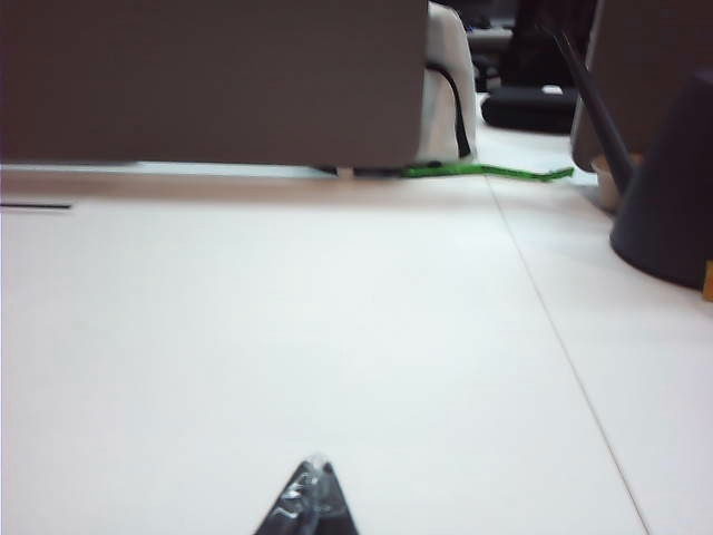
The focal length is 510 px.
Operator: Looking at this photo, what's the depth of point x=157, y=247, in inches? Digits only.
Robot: 20.3
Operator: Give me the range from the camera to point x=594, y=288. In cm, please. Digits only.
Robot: 45.1
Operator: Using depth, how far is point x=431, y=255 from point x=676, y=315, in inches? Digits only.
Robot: 8.4
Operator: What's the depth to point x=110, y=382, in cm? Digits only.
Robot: 33.9
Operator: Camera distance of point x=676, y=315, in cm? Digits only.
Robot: 41.4
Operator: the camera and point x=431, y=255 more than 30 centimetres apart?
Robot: Yes.
